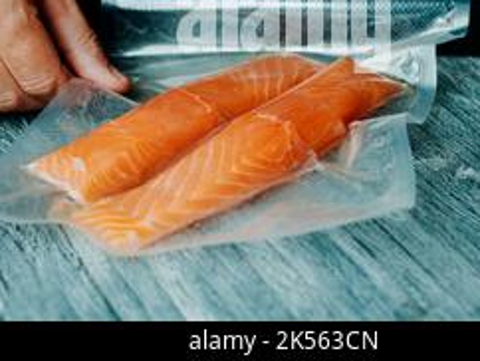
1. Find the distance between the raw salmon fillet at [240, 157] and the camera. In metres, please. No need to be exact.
0.76 metres
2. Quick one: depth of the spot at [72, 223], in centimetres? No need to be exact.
75 centimetres
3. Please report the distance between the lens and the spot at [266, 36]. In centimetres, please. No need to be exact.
89 centimetres
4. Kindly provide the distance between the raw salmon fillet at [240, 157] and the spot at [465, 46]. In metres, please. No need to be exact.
0.19 metres
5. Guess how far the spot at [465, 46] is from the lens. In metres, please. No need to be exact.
0.90 metres
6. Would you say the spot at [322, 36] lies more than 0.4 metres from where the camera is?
Yes
